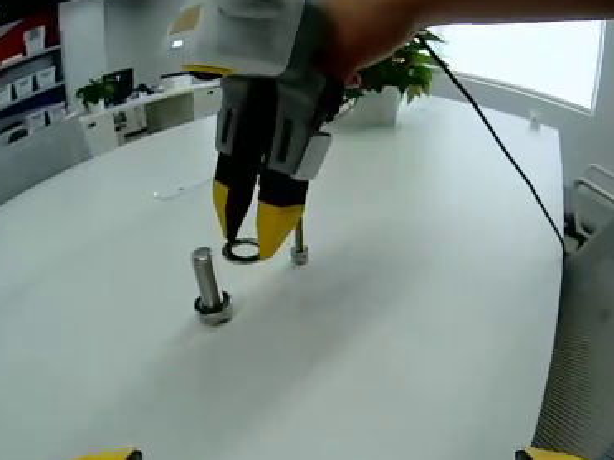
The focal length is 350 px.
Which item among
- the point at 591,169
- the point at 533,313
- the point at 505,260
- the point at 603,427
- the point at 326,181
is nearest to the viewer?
the point at 603,427

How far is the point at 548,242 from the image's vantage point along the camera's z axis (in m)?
0.429

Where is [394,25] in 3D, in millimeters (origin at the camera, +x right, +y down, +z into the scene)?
(53, -133, 191)

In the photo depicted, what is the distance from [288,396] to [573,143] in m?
2.742

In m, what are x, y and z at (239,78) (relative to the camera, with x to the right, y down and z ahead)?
(-0.046, -0.105, 0.222)

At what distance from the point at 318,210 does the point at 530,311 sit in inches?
11.87

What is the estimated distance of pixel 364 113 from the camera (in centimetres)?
97.8

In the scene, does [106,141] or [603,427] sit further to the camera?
[106,141]

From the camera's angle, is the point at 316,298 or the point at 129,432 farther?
the point at 316,298

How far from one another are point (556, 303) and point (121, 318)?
45.6 cm

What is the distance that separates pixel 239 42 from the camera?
15.4 cm

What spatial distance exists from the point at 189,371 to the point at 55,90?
15.373ft

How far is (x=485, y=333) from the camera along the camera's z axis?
0.273 m

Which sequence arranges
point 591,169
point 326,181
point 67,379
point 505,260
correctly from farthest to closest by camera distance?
point 591,169
point 326,181
point 505,260
point 67,379

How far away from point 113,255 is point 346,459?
0.371m

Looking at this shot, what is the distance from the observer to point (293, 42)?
0.560 ft

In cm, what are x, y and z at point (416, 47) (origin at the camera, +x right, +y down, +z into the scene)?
(30.0, -54.4, 88.2)

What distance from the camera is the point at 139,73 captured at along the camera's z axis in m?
4.070

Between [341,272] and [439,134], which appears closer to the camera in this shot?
[341,272]

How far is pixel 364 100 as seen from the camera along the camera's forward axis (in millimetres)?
955

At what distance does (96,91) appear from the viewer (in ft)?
8.304

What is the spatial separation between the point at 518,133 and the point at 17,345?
155.8 centimetres

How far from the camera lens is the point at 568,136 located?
1.987 m
